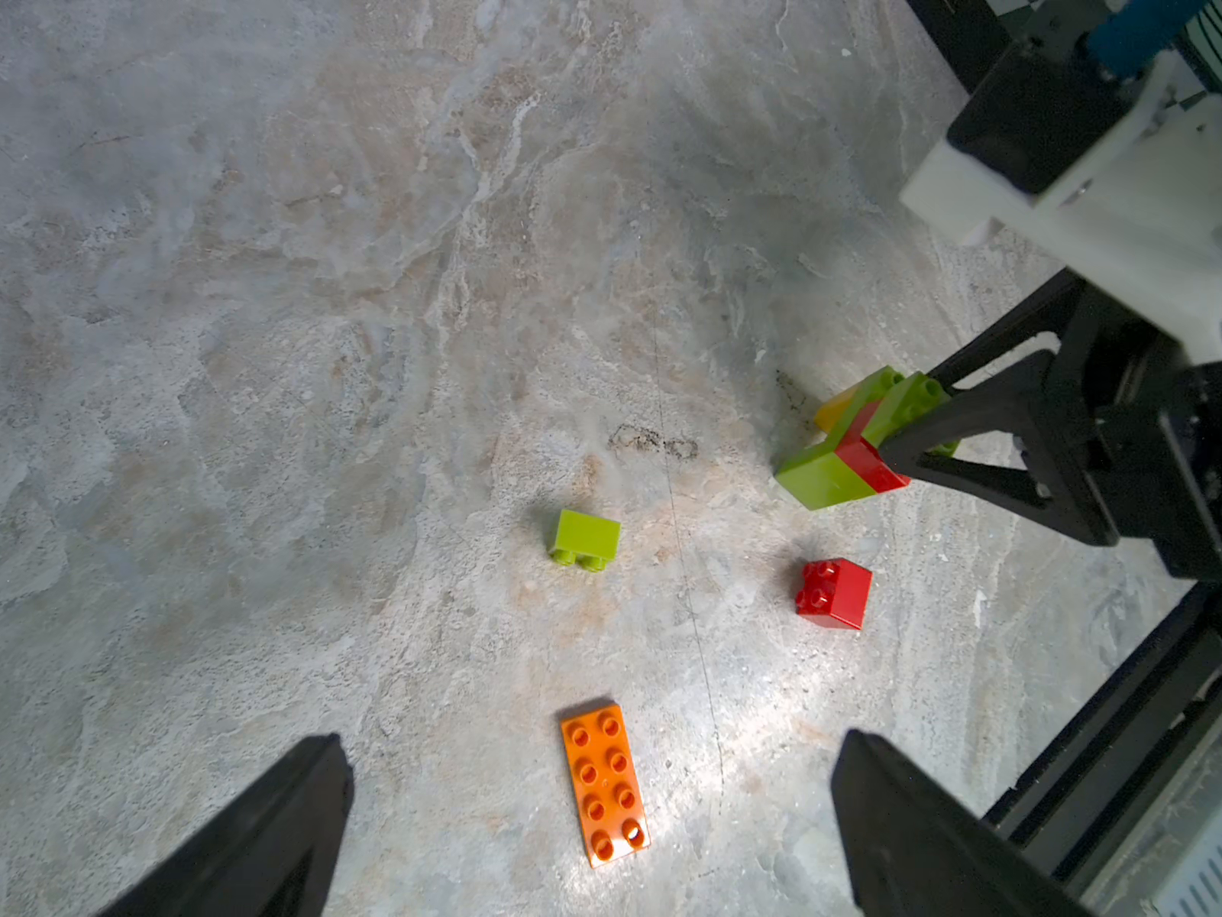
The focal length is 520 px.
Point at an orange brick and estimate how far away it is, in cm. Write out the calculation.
Position in the image: (599, 756)
Endpoints: (574, 792), (635, 779)
Size in the image = sqrt((635 - 574)**2 + (792 - 779)**2) = 62 px
Actual size ~ 3.1 cm
Distance = focal length * actual size / size in the image = 520 * 3.1 / 62 = 26.0 cm
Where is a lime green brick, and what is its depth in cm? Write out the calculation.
Position in the image: (584, 542)
Endpoints: (556, 534), (616, 550)
Size in the image = sqrt((616 - 556)**2 + (550 - 534)**2) = 62 px
Actual size ~ 3.1 cm
Distance = focal length * actual size / size in the image = 520 * 3.1 / 62 = 26.0 cm
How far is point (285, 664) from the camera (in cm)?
25.0
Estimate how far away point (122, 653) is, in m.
0.24
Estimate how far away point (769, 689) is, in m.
0.29
